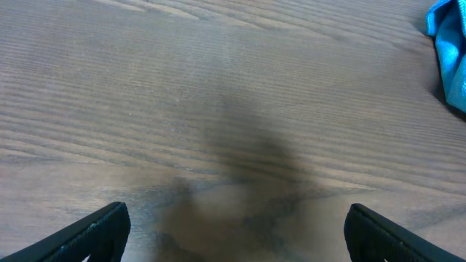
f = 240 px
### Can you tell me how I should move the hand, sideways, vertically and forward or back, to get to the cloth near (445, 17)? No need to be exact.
Right by 10 in, up by 3 in, forward by 10 in.

